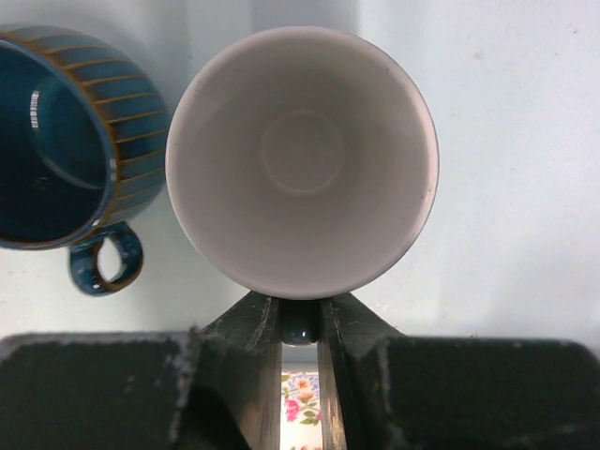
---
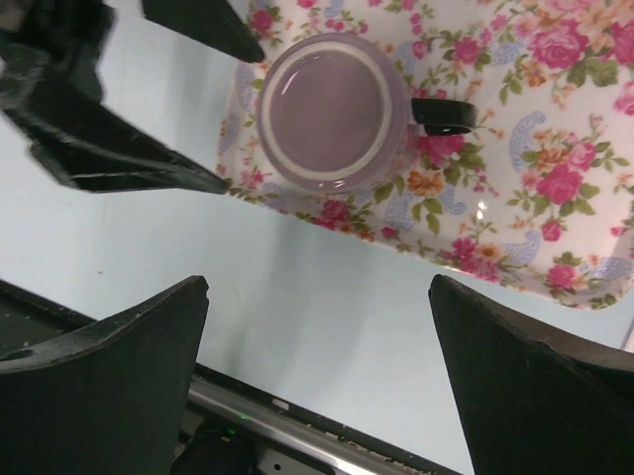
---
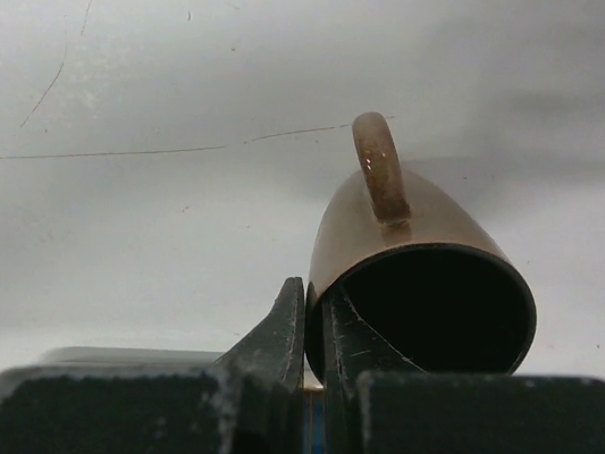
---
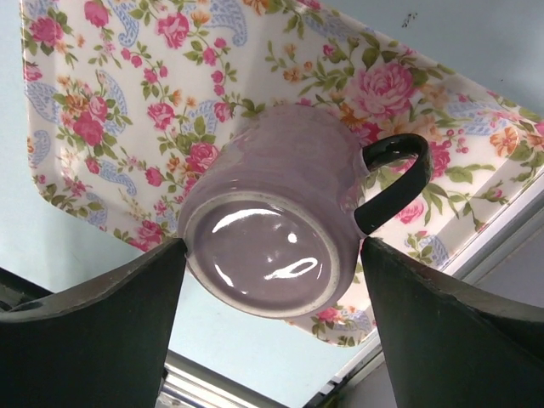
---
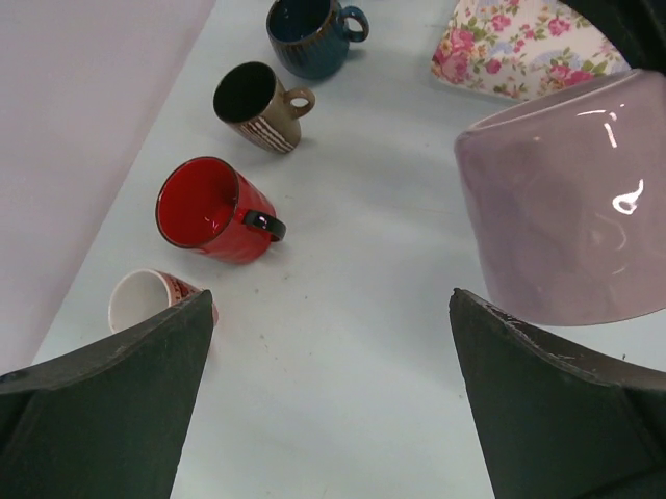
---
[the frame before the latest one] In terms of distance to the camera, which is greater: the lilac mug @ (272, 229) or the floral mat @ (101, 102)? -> floral mat
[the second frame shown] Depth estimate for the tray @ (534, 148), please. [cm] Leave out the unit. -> 25.1
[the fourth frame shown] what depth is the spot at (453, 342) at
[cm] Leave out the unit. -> 7.4
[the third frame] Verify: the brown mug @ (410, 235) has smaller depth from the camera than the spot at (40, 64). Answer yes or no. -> yes
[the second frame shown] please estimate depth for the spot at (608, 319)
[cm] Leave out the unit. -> 25.2
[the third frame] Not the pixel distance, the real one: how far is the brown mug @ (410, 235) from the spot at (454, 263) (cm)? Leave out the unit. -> 6.6
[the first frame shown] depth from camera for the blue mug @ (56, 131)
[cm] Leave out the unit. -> 17.6
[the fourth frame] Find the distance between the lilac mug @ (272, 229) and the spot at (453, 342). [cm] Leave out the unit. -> 7.4
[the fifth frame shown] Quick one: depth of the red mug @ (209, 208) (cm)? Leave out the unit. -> 43.4
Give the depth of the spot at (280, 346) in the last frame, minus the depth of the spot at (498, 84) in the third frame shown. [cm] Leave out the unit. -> 22.6
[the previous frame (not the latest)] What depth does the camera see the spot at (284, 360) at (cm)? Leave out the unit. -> 32.8
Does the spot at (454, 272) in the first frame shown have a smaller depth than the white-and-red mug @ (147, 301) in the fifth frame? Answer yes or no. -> yes
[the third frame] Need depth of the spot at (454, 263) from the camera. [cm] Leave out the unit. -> 17.6
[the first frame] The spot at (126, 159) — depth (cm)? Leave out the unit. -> 12.8
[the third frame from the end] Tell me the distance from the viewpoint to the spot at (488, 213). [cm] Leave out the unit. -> 20.3
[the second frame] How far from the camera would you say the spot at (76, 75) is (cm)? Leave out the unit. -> 18.0
